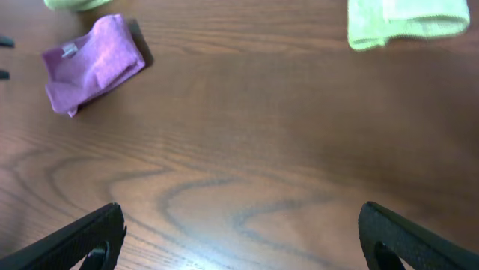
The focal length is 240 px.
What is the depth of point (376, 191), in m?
0.240
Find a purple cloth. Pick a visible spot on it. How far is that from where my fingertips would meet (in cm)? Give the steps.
Where the fingertips would meet: pixel (236, 223), depth: about 9.5 cm
Purple cloth: pixel (88, 70), depth: about 38.7 cm
Ahead = object depth - fingertip depth = 38.7 - 9.5 = 29.2 cm
Right of the fingertips: about -23.8 cm
Down from the fingertips: about -13.6 cm
Total distance = sqrt(ahead^2 + right^2 + down^2) = sqrt(29.2^2 + (-23.8)^2 + (-13.6)^2) = 40.1 cm
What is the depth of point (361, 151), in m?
0.257
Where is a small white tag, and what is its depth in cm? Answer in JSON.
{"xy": [70, 49], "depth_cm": 40.5}
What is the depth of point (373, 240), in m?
0.083
